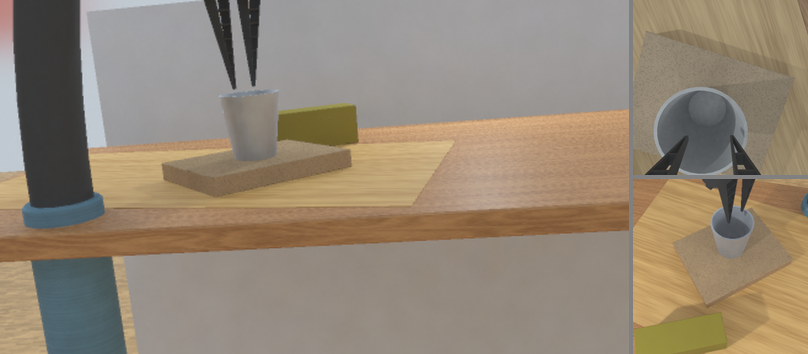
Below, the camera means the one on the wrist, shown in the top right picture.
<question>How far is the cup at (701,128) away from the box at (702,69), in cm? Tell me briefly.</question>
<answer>The box at (702,69) lies at a distance from the cup at (701,128) of about 8.0cm.</answer>
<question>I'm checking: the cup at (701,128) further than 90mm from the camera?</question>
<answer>yes</answer>
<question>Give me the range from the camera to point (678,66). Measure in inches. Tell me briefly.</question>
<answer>The z-distance from the camera to point (678,66) is 8.7in.</answer>
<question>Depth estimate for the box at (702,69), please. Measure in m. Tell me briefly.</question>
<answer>The depth of the box at (702,69) is 0.223m.</answer>
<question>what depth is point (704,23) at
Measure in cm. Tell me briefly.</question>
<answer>The depth of point (704,23) is 23.9cm.</answer>
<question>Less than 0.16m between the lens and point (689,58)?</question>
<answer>no</answer>
